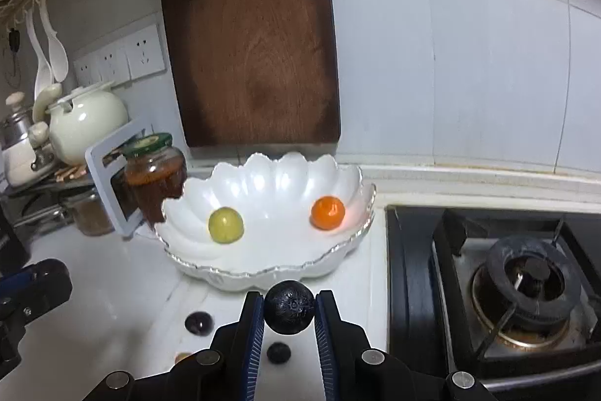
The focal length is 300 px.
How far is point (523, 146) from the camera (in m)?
0.385
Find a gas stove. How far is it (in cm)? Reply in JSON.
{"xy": [525, 288], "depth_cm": 22.5}
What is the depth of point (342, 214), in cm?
38.8
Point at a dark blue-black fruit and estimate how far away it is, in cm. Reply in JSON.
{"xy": [289, 306], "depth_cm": 11.2}
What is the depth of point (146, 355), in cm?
27.1
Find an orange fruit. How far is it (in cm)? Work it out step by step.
Location: (327, 213)
Edge pixels: (310, 213), (345, 213)
Span in pixels = 345 − 310 = 35 px
Real span ≈ 4.5 cm
Depth = focal length × real span ÷ span in pixels = 300 × 4.5 ÷ 35 = 38.6 cm
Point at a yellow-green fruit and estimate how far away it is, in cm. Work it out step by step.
Location: (225, 225)
Edge pixels: (222, 207), (229, 243)
Span in pixels = √((229 − 222)² + (243 − 207)²) = 37 px
Real span ≈ 4.9 cm
Depth = focal length × real span ÷ span in pixels = 300 × 4.9 ÷ 37 = 39.7 cm
